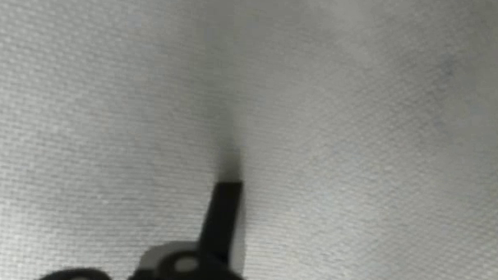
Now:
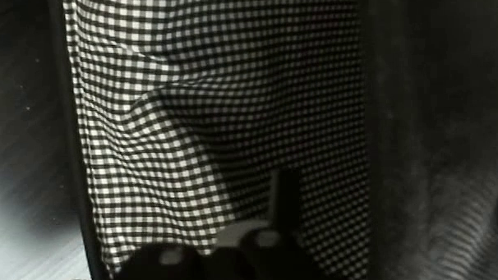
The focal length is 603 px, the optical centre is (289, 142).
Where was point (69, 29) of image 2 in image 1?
out of view
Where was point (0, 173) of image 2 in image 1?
out of view
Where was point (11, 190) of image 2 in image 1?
out of view
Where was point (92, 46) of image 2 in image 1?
out of view
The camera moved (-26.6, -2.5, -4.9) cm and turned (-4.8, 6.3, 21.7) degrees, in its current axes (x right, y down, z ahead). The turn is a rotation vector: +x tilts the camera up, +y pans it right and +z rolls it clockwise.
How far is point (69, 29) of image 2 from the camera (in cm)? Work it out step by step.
Same point in image 1: out of view, so can't triangulate
Estimated depth ~ 35.3 cm
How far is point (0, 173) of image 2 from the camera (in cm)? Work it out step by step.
Same point in image 1: out of view, so can't triangulate
Estimated depth ~ 38.9 cm
